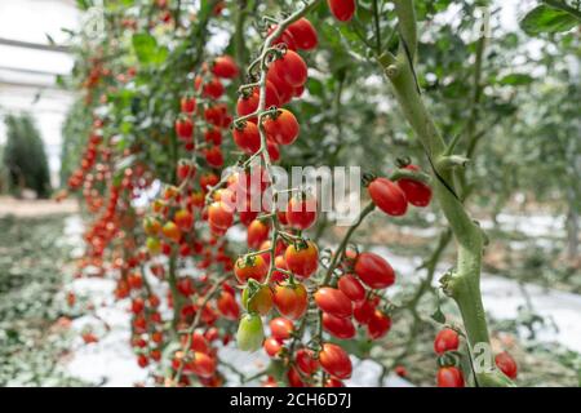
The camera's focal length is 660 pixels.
I'm curious how long the green unripe tomato near (249, 333) is.
Answer:
3.0 cm
For my lab report, what is the width of the red cherry tomato near (282, 127)?
Answer:
2.9 cm
Does the orange ripening tomato near (291, 300) stretch wider than 5.6 cm? True or false?
Answer:
False
